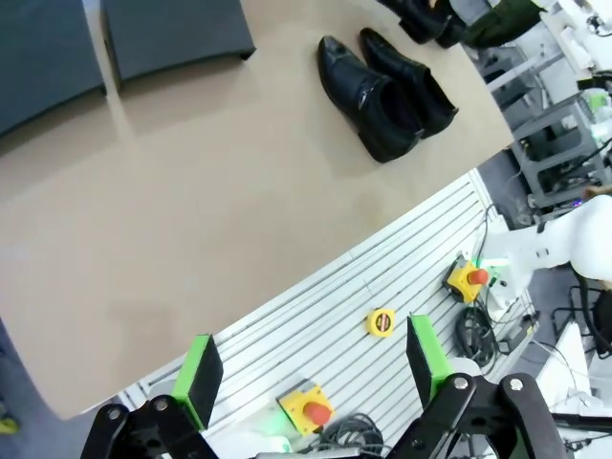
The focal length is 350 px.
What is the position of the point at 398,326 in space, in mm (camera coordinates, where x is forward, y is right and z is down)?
(741, 207, 204)

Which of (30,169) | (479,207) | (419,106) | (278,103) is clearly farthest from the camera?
(479,207)

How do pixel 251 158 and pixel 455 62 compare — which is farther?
pixel 455 62

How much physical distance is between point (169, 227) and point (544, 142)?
2.825 m

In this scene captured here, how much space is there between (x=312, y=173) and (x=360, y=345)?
371 mm

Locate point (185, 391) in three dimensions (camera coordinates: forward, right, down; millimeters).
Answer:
(129, -50, 65)

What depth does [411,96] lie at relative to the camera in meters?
0.621

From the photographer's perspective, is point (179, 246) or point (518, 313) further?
point (518, 313)

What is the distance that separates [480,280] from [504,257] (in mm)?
138

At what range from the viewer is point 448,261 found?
83.4 cm

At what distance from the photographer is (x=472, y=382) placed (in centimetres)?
11.6

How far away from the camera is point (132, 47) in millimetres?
398

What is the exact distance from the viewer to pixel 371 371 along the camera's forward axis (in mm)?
695

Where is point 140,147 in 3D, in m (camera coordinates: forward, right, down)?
(0.453, -0.239, -0.126)

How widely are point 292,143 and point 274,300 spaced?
0.942 ft

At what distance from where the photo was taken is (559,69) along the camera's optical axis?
261.4 cm

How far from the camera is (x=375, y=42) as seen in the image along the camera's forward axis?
0.634 metres

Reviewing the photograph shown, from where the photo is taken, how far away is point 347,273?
2.338ft

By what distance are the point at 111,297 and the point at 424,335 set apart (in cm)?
40.1

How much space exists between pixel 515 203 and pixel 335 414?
2.414 metres

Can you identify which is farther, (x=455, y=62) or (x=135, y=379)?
(x=455, y=62)

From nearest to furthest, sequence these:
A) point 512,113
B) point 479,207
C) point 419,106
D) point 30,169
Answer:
point 30,169
point 419,106
point 479,207
point 512,113

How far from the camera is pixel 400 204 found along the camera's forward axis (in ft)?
2.050
